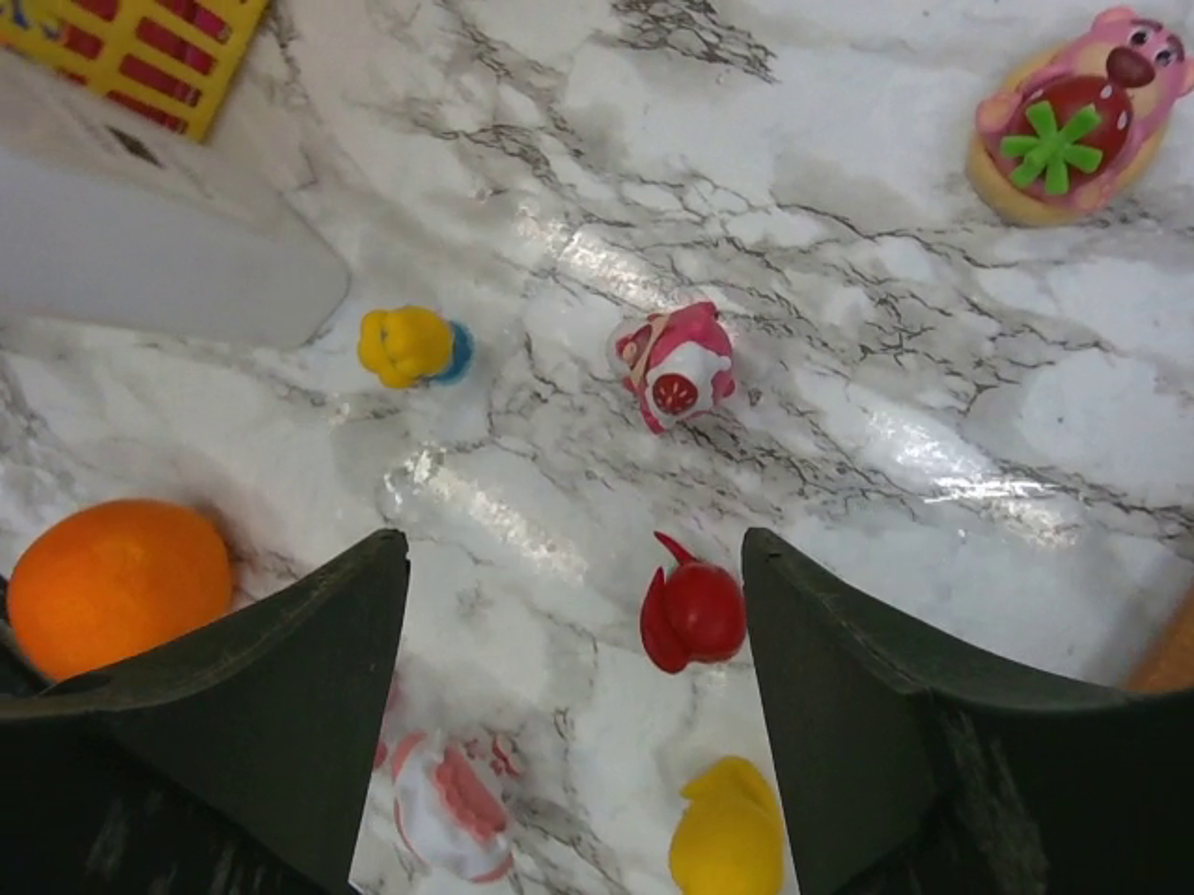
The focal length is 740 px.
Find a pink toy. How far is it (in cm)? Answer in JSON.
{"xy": [674, 358], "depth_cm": 22.4}
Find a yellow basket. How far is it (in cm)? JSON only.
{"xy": [163, 56], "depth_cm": 27.7}
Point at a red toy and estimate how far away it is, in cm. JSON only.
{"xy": [694, 606], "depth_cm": 23.7}
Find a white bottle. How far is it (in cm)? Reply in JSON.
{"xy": [131, 228], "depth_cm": 20.2}
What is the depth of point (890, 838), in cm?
7.4
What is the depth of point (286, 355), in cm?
32.2
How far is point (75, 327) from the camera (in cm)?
34.7
